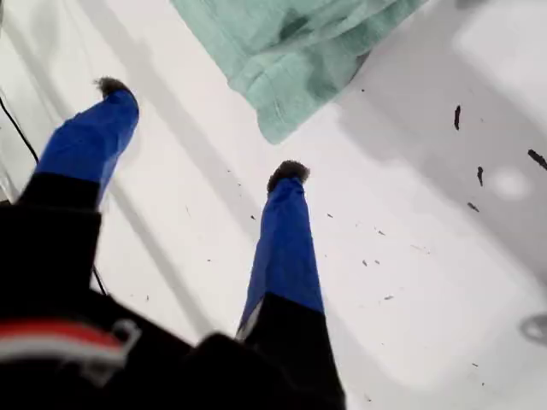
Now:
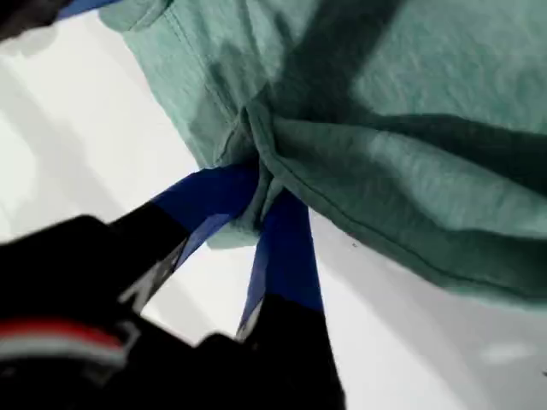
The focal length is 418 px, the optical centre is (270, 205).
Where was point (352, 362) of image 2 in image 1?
[320, 148]
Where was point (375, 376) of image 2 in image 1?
[335, 155]
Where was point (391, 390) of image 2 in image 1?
[346, 167]
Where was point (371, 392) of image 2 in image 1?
[335, 176]
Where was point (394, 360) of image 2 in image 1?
[344, 131]
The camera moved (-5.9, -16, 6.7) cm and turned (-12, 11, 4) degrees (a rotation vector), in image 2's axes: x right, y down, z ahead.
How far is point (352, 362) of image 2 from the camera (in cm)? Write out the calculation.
In image 1: (320, 148)
Lens distortion: small
With the camera's turn undone = (320, 148) rotated by (12, -11, -4) degrees = (232, 54)
Disparity in y = 54 - 362 = -308 px
Pixels from centre = 54 - 205 = -151 px
Depth = (focal length × move down - pixels from centre × move ahead) / disparity = (418 × (-16) - (-151) × 6.7) / (-308) = (-6688 - (-1011.7)) / (-308) = -5676.3 / (-308) = 18.4 cm
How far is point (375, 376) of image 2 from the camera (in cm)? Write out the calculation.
In image 1: (335, 155)
Lens distortion: small
With the camera's turn undone = (335, 155) rotated by (12, -11, -4) degrees = (248, 62)
Disparity in y = 62 - 376 = -314 px
Pixels from centre = 62 - 205 = -143 px
Depth = (focal length × move down - pixels from centre × move ahead) / disparity = (418 × (-16) - (-143) × 6.7) / (-314) = (-6688 - (-958.1)) / (-314) = -5729.9 / (-314) = 18.2 cm
